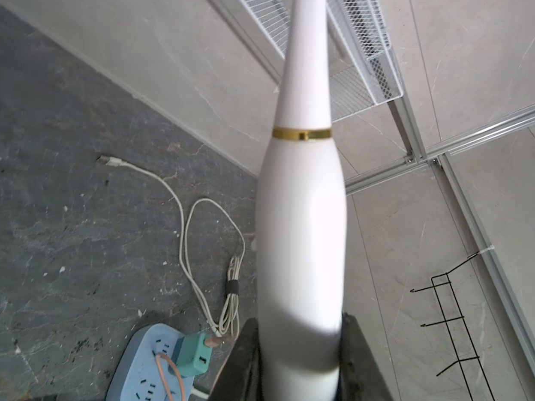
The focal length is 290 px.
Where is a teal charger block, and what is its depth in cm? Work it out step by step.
Position in the image: (192, 353)
Endpoints: (176, 357), (211, 351)
Size in pixels = √((211 − 176)² + (357 − 351)²) = 36 px
True size ≈ 4.4 cm
Depth = focal length × true size ÷ size in pixels = 290 × 4.4 ÷ 36 = 35.4 cm
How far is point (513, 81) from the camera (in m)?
0.653
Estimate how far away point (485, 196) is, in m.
0.729
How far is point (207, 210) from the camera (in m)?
0.572
